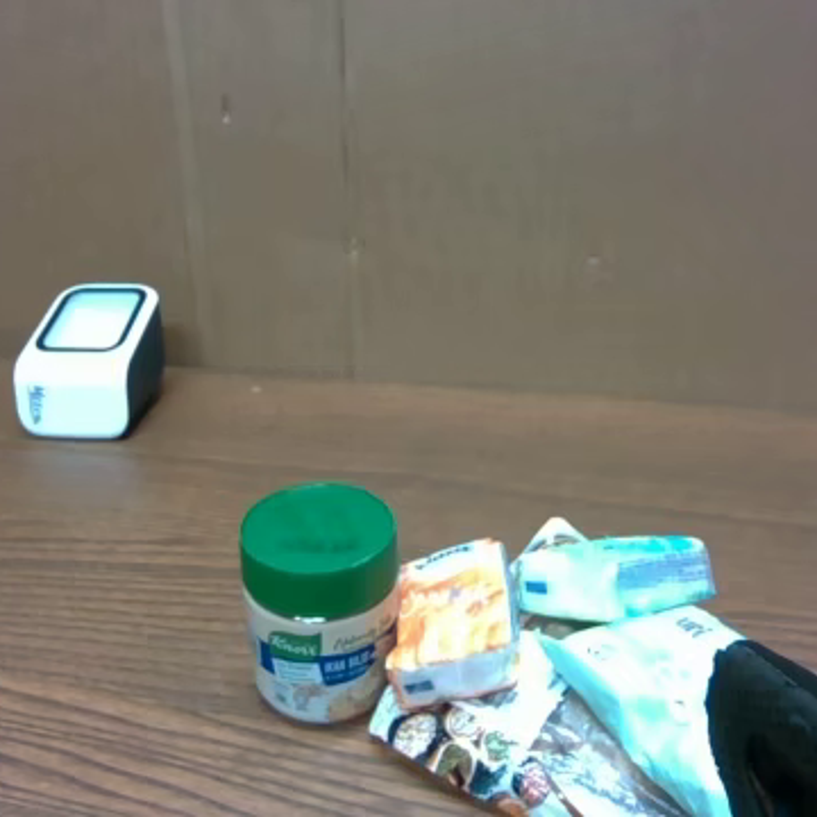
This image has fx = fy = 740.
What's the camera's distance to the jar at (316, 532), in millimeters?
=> 301 mm
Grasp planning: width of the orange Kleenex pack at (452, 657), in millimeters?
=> 46 mm
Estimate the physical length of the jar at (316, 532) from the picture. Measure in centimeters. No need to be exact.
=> 10 cm
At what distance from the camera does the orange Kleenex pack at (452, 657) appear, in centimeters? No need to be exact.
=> 28 cm
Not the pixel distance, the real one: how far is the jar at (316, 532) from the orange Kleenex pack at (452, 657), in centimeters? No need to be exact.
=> 7 cm
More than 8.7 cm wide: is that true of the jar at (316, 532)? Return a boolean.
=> false
